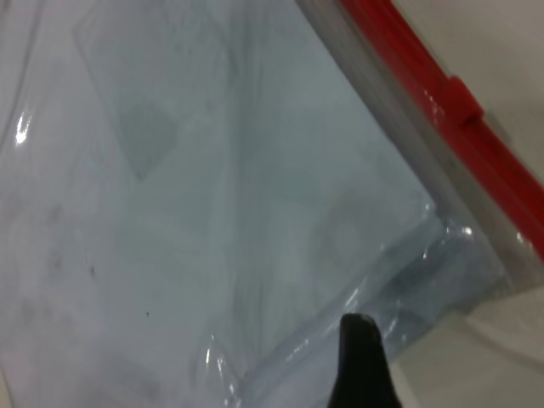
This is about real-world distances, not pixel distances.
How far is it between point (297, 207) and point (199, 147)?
0.167ft

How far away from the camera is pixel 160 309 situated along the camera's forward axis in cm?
20.7

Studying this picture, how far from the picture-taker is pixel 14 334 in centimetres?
25.4

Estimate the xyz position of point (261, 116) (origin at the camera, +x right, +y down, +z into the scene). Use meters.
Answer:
(-0.002, -0.033, 0.188)

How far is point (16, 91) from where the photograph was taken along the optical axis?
274mm

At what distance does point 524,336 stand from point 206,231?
111 mm

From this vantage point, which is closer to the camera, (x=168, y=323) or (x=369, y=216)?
(x=369, y=216)

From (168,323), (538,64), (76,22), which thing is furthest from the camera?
(76,22)

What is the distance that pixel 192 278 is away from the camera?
19.9cm

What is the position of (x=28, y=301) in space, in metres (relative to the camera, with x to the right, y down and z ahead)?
(-0.115, 0.045, 0.250)

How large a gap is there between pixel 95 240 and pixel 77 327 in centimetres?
4.0

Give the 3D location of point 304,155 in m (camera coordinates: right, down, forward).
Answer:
(0.013, -0.018, 0.177)

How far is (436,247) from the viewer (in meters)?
0.153

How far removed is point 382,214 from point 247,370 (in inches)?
2.89

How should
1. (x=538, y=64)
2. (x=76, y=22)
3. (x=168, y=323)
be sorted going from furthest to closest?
(x=76, y=22) → (x=168, y=323) → (x=538, y=64)

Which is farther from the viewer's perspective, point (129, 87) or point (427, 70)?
point (129, 87)

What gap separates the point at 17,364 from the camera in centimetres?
25.2

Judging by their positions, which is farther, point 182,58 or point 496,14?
point 182,58

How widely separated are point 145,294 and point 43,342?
6.9cm

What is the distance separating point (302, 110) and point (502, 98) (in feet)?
0.208

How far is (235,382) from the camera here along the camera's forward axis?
18.6 centimetres

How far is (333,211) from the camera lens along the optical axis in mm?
170

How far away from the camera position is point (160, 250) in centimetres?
20.8
